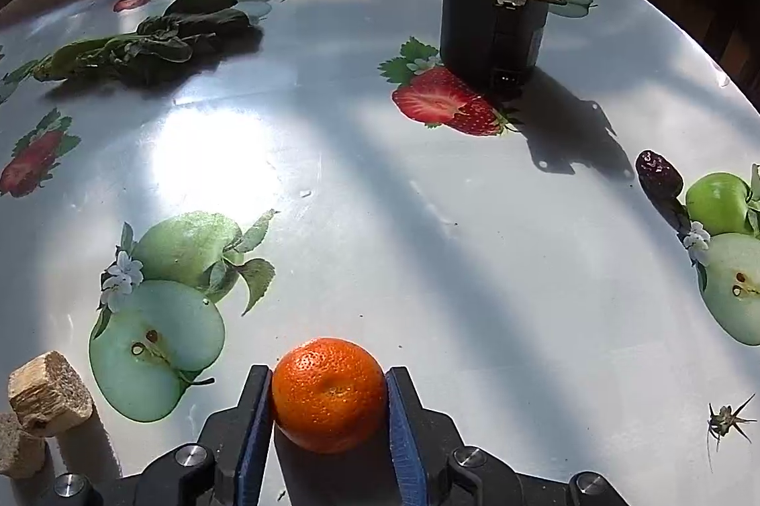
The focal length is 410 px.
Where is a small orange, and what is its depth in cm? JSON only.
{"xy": [329, 394], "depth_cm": 10.4}
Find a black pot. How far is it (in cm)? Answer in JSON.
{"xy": [496, 22], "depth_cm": 16.1}
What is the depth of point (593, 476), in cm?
6.3
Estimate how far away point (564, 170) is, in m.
0.164
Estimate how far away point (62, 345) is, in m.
0.151
